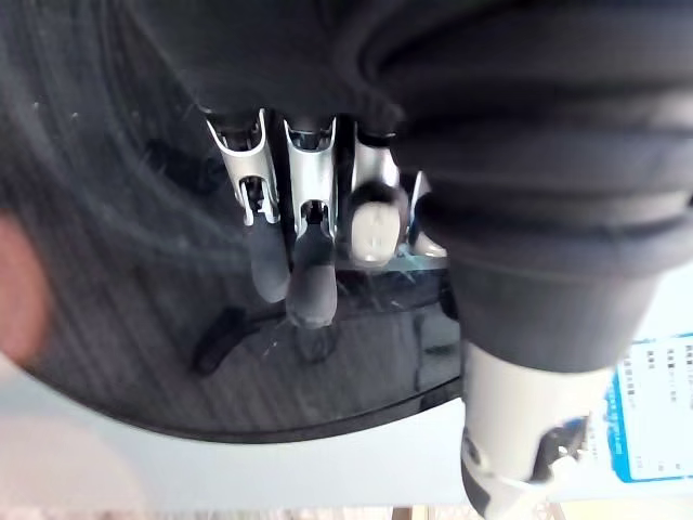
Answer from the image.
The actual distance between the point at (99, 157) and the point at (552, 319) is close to 16 centimeters.
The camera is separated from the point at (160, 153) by 12 centimeters.
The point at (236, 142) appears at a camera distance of 10 centimeters.
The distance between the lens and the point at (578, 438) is 6 centimeters.
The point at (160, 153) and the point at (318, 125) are 7 centimeters apart.
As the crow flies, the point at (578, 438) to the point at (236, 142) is 11 centimeters.
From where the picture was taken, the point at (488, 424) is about 7 centimeters away.
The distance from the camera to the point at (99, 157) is 13 centimeters.
